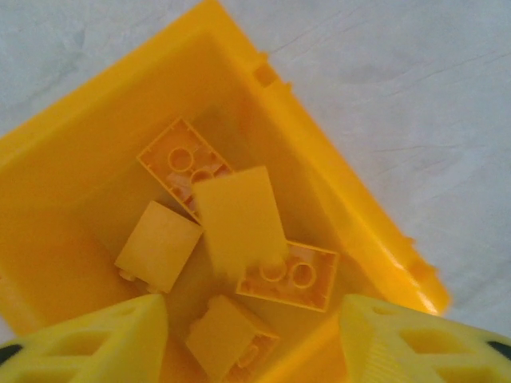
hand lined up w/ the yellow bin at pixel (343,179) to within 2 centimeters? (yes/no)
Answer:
No
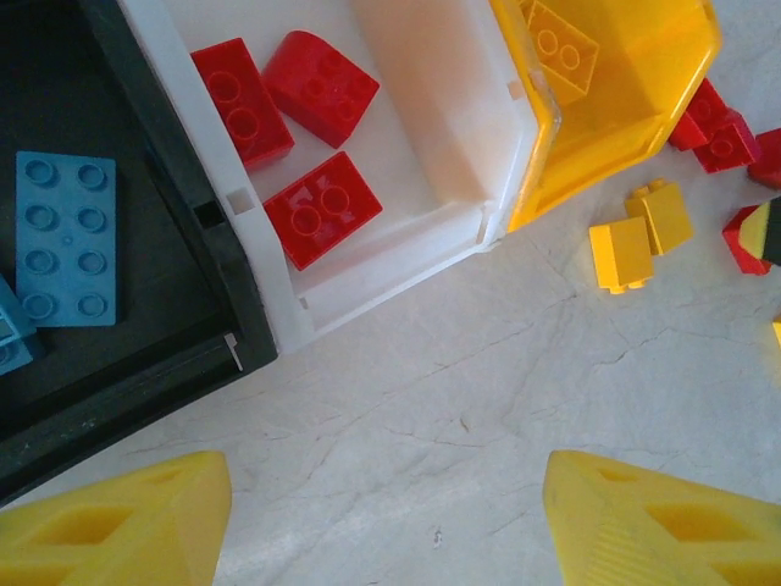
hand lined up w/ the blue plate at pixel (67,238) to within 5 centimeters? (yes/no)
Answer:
No
